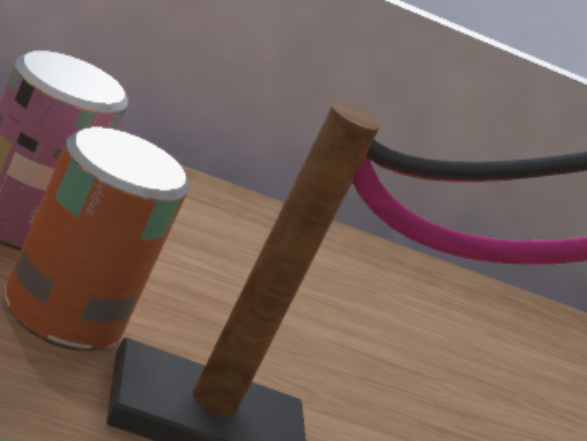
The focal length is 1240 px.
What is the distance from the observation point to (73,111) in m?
0.744

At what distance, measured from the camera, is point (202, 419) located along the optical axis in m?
0.684

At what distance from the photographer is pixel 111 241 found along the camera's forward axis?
26.82 inches

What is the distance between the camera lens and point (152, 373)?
2.299 ft

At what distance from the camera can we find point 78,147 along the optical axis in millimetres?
682

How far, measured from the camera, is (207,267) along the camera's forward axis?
878mm

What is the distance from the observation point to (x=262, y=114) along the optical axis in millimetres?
1066

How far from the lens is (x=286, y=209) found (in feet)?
2.135

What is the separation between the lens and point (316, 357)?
2.734 feet
